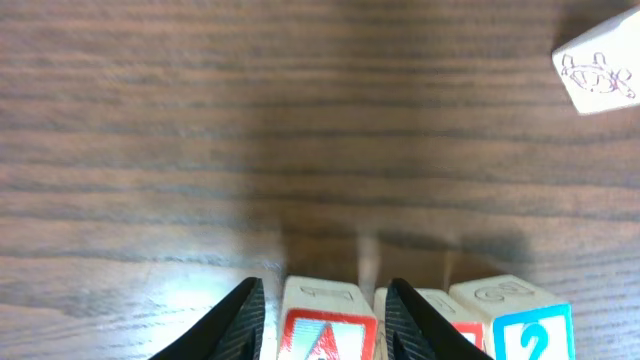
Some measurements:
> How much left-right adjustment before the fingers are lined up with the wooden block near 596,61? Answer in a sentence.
My estimate is 0.106 m to the right.
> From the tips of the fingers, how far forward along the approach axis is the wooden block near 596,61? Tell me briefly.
0.061 m.
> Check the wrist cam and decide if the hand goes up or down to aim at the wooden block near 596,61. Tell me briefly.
Up, in its own frame.
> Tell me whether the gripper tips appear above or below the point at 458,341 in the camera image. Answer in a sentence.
In the camera image, the gripper tips are above the point at 458,341.
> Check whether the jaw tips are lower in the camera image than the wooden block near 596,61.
Yes.
